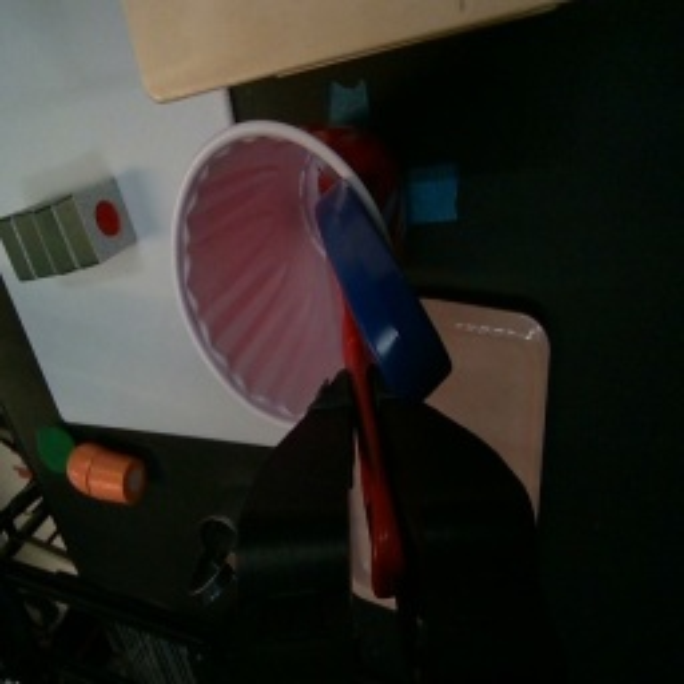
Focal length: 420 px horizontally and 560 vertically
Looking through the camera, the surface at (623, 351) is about 24.8 cm away.
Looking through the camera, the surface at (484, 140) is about 22.8 cm away.
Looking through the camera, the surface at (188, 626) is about 52.7 cm away.
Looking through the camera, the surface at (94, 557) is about 54.6 cm away.
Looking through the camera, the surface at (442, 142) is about 23.5 cm away.
